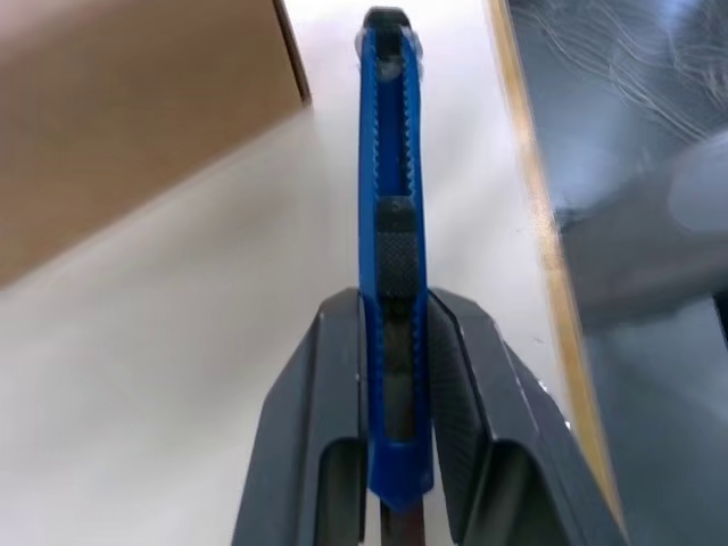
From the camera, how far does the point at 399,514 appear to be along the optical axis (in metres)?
0.082

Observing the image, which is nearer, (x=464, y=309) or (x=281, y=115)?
(x=464, y=309)

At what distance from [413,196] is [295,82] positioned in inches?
2.52

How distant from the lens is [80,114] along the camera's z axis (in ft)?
0.359

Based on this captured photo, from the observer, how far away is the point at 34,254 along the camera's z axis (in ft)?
0.438

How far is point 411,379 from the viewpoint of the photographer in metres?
0.085

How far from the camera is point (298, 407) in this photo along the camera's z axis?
63 millimetres

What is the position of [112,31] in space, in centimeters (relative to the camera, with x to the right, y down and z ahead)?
(-5.8, -5.6, 10.3)

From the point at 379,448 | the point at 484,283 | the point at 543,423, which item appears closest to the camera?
the point at 543,423

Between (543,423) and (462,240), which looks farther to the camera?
(462,240)

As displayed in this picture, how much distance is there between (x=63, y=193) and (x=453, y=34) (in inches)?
5.50

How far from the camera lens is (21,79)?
0.101m

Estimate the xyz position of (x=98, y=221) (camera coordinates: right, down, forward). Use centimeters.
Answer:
(-8.2, -1.6, 13.7)

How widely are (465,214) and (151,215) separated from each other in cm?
10.1

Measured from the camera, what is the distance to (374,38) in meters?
0.112

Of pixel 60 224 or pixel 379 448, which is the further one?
pixel 60 224

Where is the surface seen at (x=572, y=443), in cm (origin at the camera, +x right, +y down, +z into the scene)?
(2.8, 2.3, 6.0)

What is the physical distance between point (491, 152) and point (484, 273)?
0.137 feet

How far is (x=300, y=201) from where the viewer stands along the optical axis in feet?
0.454

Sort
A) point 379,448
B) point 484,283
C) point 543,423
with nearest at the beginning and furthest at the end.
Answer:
point 543,423 → point 379,448 → point 484,283

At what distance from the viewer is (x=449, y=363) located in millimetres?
72

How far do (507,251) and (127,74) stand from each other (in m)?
0.108

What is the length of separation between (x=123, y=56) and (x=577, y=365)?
13.4 centimetres
